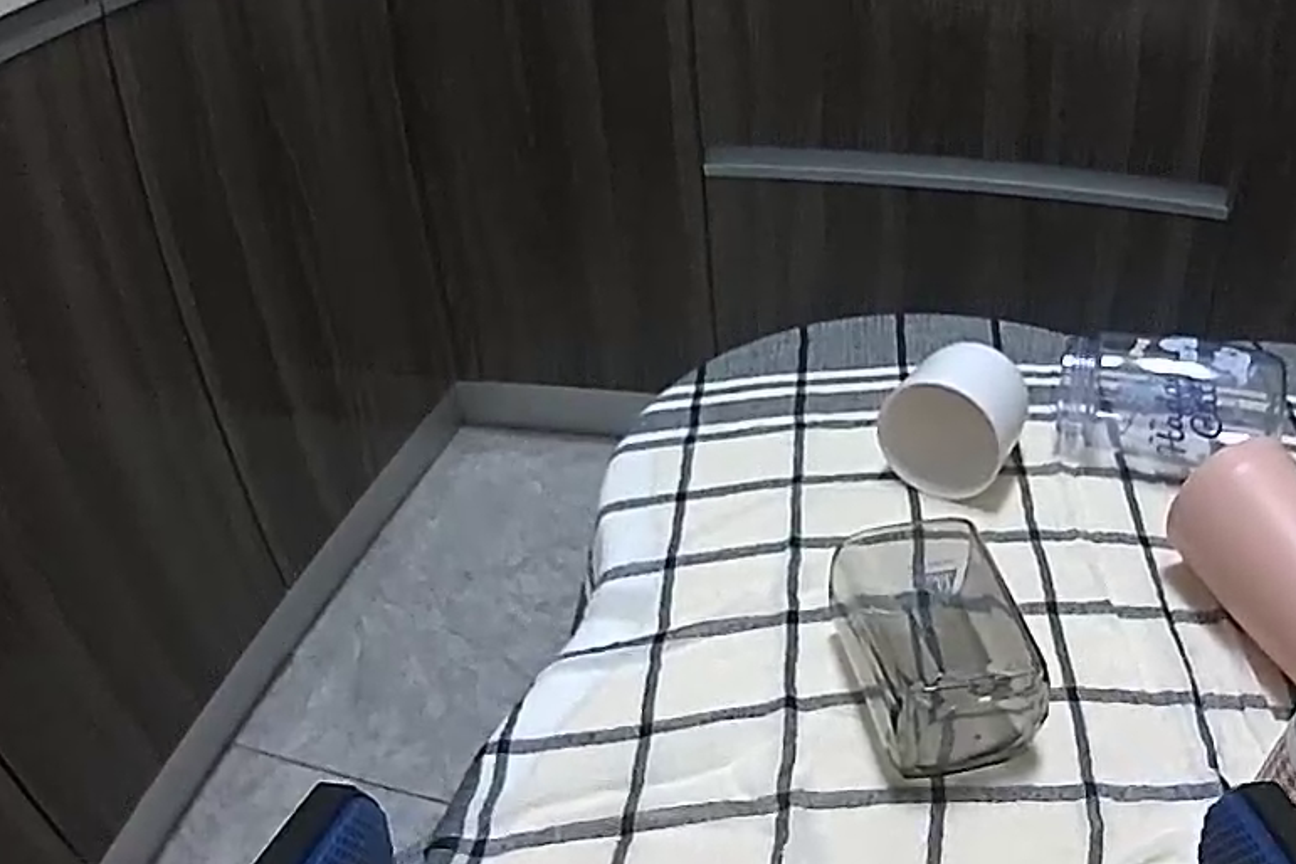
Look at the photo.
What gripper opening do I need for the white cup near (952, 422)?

About 8.3 cm

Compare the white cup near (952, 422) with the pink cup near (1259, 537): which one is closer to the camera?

The pink cup

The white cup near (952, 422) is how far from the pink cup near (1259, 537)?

About 16.5 cm

